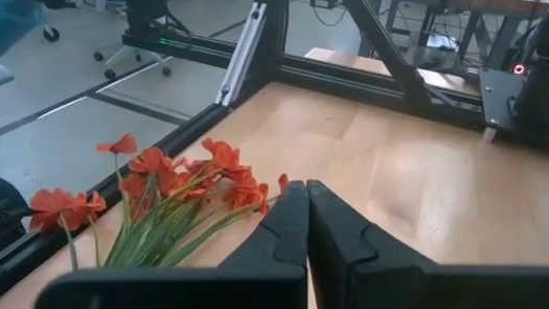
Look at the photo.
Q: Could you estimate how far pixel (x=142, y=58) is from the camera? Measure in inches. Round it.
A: 101 in
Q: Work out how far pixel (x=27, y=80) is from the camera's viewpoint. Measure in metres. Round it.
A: 2.20 m
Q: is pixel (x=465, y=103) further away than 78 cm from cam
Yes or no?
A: no
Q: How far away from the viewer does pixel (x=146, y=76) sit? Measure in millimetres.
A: 2333 mm
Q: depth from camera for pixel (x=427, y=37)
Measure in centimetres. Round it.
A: 279 cm
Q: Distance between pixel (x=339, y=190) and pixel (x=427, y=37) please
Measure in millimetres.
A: 2940 mm
